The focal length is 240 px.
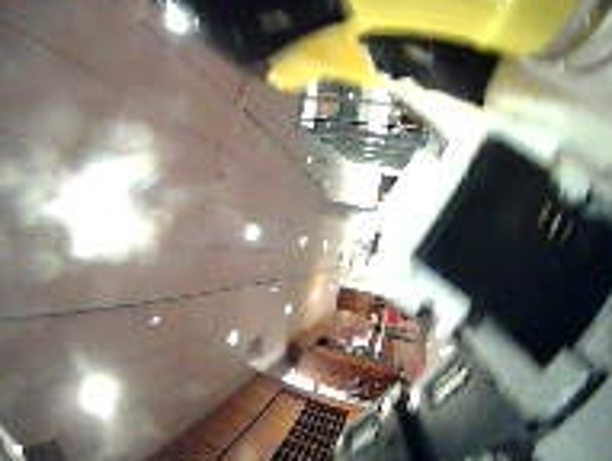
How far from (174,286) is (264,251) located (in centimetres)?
160.5

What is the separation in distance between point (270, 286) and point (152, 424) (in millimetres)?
2768

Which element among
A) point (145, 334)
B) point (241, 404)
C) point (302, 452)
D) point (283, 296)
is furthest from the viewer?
point (283, 296)

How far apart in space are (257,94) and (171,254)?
2184 mm

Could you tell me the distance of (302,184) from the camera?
448.0cm

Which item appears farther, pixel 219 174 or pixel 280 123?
pixel 280 123

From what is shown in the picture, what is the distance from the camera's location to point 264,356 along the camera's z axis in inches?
174.73

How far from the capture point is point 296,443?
2873 mm

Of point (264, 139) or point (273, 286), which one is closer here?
point (264, 139)

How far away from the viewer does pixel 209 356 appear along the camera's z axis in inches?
122.31

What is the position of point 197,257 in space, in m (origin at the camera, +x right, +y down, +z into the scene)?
(-1.238, 0.303, 2.687)

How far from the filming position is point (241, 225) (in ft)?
10.746

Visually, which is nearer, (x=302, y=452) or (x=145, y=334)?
(x=145, y=334)

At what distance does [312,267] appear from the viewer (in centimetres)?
553.5

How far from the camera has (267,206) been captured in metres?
3.678

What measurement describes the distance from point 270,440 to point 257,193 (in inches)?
141.22

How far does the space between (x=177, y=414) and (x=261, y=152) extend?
3749 millimetres

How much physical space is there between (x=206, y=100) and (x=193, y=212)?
1.173m

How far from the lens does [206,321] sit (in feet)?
9.761

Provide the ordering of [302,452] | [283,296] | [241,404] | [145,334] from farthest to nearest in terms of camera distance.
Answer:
[283,296] → [241,404] → [302,452] → [145,334]

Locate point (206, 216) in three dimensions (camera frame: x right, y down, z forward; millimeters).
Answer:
(-1124, -163, 2707)

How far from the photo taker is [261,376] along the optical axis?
4.427 meters

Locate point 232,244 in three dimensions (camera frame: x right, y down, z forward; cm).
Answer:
(-96.8, 18.6, 318.6)
